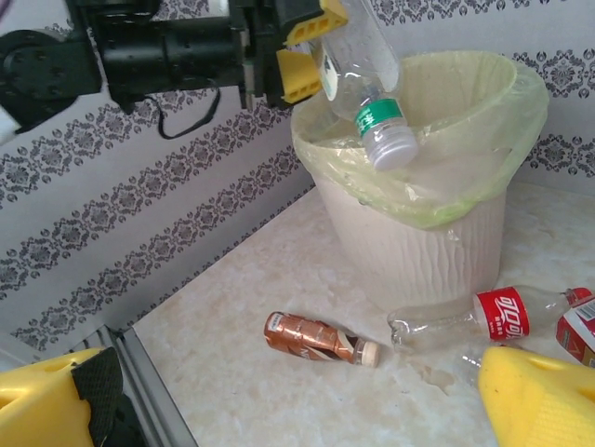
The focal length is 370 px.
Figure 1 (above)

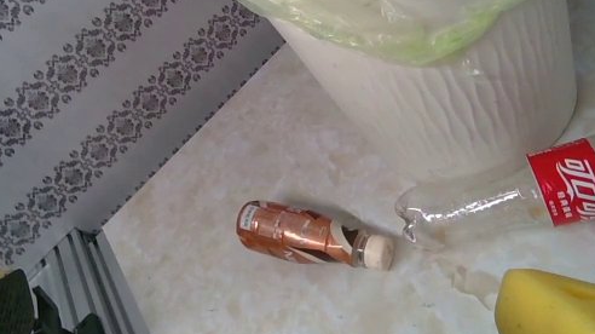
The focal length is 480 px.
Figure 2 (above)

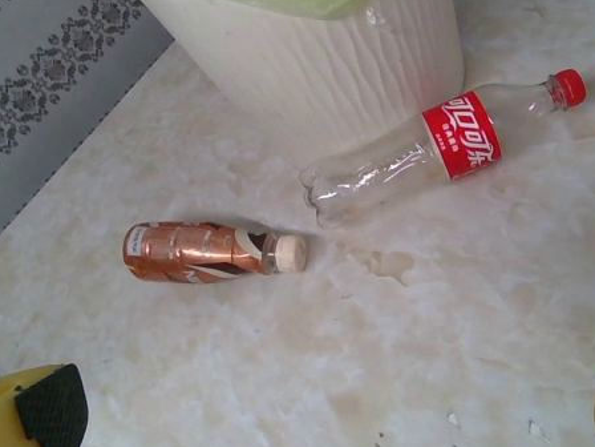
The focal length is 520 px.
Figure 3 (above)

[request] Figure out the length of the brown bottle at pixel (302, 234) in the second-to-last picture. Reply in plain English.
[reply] close to 6.6 in
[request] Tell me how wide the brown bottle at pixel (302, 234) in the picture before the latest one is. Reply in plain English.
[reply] 1.9 in, roughly.
